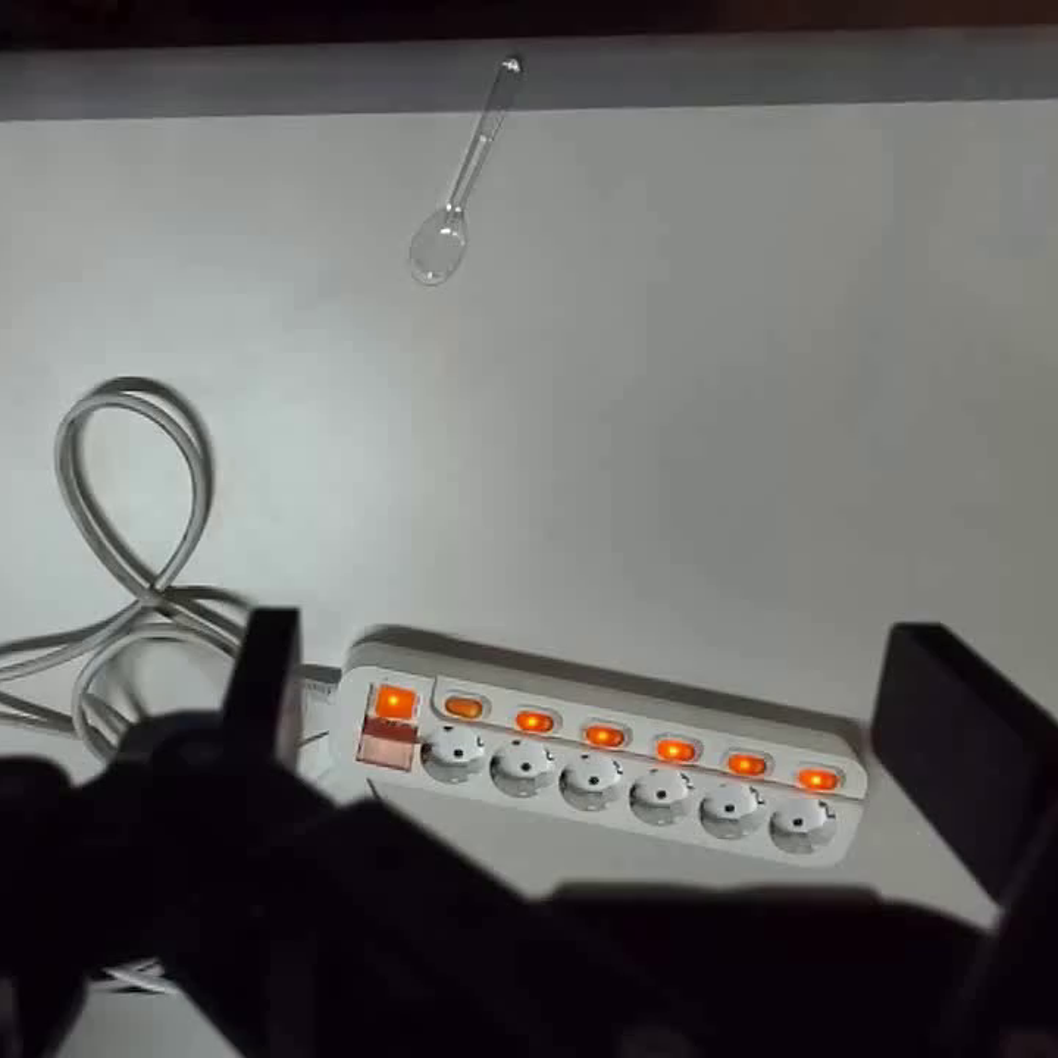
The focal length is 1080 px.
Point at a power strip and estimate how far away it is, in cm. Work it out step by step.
Pixel: (631, 766)
Edges: (331, 699), (868, 794)
Span in the image = √((868 - 331)² + (794 - 699)²) = 545 px
Real span ≈ 31.9 cm
Depth = focal length × real span / span in the image = 1080 × 31.9 / 545 = 63.2 cm
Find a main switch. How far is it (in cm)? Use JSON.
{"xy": [396, 704], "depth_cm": 63.4}
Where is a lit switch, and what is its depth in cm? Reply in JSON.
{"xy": [535, 720], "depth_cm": 63.1}
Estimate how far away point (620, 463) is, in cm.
61.0
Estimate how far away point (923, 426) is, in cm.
59.0
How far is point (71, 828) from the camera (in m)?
0.11
